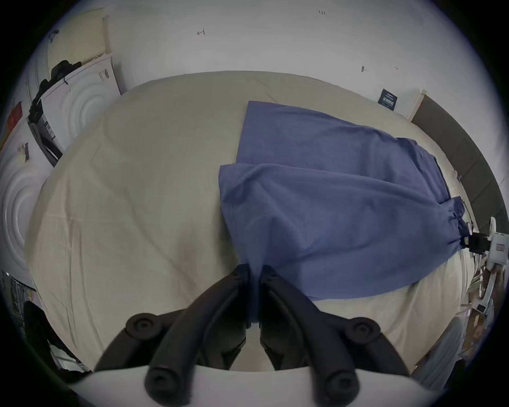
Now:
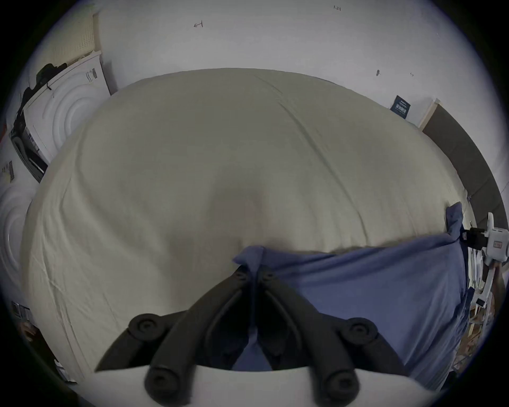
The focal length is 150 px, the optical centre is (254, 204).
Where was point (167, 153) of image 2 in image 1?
[190, 122]
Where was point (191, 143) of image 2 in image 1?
[206, 116]
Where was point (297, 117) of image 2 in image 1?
[280, 102]
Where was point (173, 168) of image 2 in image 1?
[195, 128]
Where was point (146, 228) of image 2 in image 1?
[176, 156]
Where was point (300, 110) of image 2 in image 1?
[284, 98]
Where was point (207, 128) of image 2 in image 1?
[216, 109]
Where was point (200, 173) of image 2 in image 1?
[214, 129]
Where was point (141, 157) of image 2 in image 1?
[170, 125]
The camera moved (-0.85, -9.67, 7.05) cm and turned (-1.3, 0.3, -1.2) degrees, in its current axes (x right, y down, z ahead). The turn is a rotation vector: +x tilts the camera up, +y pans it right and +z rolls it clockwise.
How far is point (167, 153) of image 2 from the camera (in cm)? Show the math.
In image 1: (190, 122)
Lens distortion: too large to triangulate
Depth ≈ 16.3 cm
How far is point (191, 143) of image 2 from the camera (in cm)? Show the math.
In image 1: (206, 116)
Lens distortion: too large to triangulate
Depth ≈ 17.2 cm
